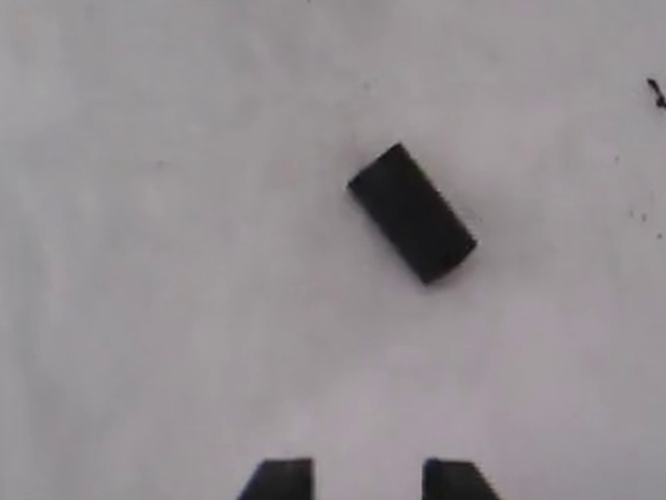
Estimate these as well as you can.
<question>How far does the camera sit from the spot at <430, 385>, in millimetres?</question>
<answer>around 247 mm</answer>
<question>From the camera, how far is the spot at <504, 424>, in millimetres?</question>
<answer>around 249 mm</answer>
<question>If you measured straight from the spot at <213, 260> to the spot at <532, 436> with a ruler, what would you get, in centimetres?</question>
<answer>around 9.4 cm</answer>
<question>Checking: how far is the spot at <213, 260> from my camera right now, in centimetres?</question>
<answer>around 24.4 cm</answer>
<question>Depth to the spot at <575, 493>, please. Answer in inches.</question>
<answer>around 9.8 in</answer>
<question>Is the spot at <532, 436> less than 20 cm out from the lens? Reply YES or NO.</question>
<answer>NO</answer>
